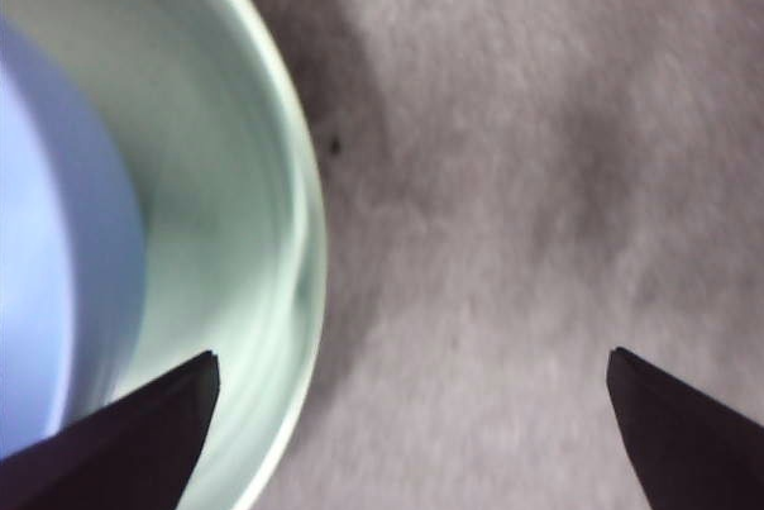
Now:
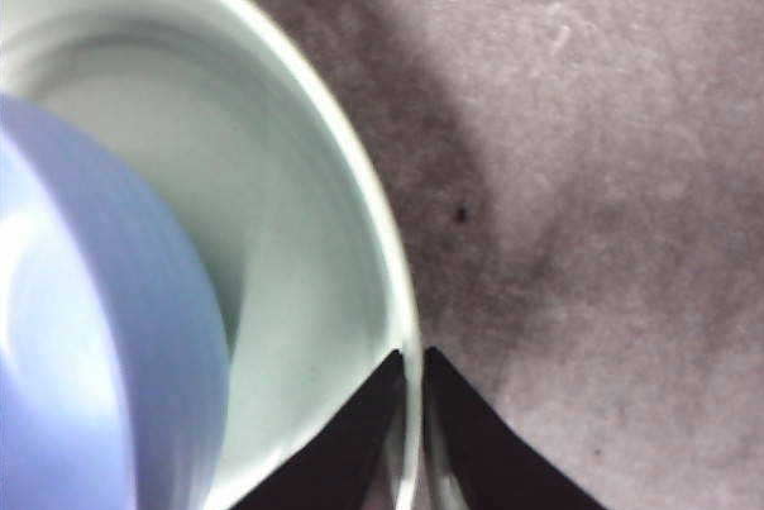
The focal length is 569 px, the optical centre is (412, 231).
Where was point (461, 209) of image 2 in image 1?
[335, 142]
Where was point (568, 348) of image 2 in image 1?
[428, 256]
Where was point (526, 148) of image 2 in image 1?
[387, 85]
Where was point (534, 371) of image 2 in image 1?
[401, 278]
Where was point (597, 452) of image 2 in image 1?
[455, 341]
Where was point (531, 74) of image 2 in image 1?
[388, 19]
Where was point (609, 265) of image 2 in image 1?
[458, 182]
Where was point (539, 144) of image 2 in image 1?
[398, 82]
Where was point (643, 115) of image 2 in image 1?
[479, 56]
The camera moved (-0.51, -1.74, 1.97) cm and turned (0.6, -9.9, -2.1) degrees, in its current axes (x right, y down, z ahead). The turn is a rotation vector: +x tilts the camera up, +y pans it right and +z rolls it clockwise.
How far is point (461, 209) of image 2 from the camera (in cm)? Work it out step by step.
Same point in image 1: (335, 142)
Lens distortion: small
Without the rotation = (335, 142) rotated by (-0.6, 9.9, 2.1) degrees = (437, 148)
Disparity in y = 148 − 209 = -61 px
Pixels from centre = 148 − 231 = -83 px
Depth = (focal length × move down − pixels from centre × move ahead) / disparity = (569 × (-1.74) − (-83) × 1.97) / (-61) = (-990.06 − (-163.51)) / (-61) = -826.55 / (-61) = 13.5 cm
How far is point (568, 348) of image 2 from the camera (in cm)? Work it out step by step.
Same point in image 1: (428, 256)
Lens distortion: small
Without the rotation = (428, 256) rotated by (-0.6, 9.9, 2.1) degrees = (527, 265)
Disparity in y = 265 − 348 = -83 px
Pixels from centre = 265 − 231 = 34 px
Depth = (focal length × move down − pixels from centre × move ahead) / disparity = (569 × (-1.74) − 34 × 1.97) / (-83) = (-990.06 − 66.98) / (-83) = -1057.04 / (-83) = 12.7 cm
